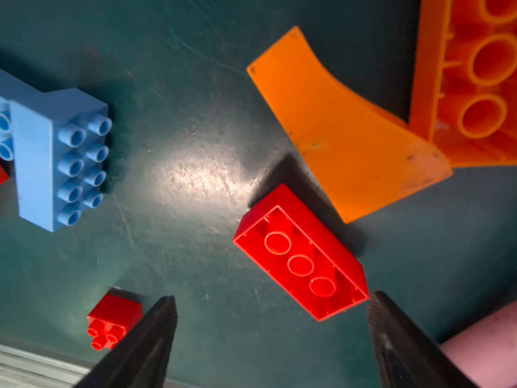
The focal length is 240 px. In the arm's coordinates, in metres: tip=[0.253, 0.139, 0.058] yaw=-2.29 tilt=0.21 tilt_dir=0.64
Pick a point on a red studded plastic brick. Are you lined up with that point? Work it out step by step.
Red studded plastic brick: pixel (284, 238)
Spot straight below the gripper: (270, 259)
Gap right in the image ≈ 0.006 m
Gap up in the image ≈ 0.010 m
Image right, in the arm's axes = (cos(yaw), sin(yaw)) = (cos(-2.29), sin(-2.29)) = (-0.659, -0.752)
Image up, in the arm's axes = (-sin(yaw), cos(yaw)) = (0.752, -0.659)
Move = gap right · image right + gap up · image up = 0.006 · (-0.659, -0.752) + 0.010 · (0.752, -0.659) = (0.004, -0.011) m
Target = tip + move = (0.253, 0.139) + (0.004, -0.011) = (0.257, 0.128) m
Distance to move = √(0.004² + (-0.011)²) = 0.012 m
Lined up (within 0.02 m)? 0.012 < 0.02, so yes
